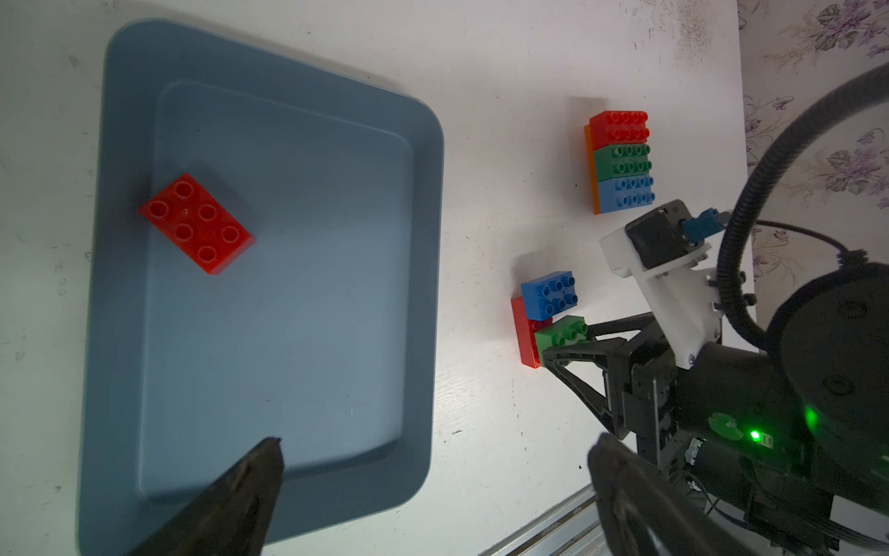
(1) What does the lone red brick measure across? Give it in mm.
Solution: 32
